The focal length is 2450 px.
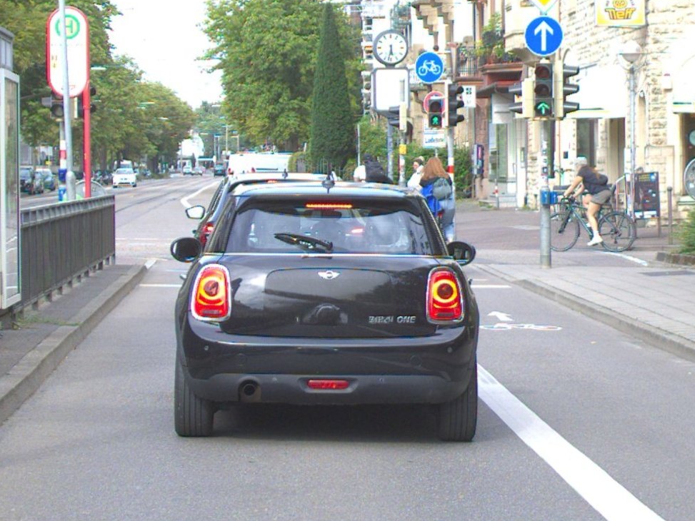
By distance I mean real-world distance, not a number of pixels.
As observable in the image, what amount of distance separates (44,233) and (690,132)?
29.3 metres

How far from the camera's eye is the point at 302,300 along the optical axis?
13.0 meters

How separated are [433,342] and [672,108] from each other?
121ft

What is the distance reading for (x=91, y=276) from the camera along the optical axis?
26592 mm

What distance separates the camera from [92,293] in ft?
84.8

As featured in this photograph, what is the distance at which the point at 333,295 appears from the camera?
12893 mm

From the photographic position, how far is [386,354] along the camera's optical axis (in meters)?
12.7

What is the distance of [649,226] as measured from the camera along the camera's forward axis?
1833 inches

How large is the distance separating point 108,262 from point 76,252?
4680 mm

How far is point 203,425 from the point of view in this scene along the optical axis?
43.1ft

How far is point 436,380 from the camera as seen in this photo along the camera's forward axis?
42.0 feet

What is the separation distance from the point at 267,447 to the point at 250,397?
48 cm

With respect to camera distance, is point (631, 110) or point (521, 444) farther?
point (631, 110)

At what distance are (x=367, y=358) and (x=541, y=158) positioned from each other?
60649mm

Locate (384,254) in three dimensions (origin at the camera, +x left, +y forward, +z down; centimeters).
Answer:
(-20, 1297, -3)

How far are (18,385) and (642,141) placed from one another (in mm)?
40598

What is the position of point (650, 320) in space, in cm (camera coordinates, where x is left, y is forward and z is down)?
(-291, 2342, 57)

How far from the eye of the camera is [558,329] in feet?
76.3

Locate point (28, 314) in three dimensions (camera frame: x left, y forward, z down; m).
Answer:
(2.61, 20.06, 0.44)
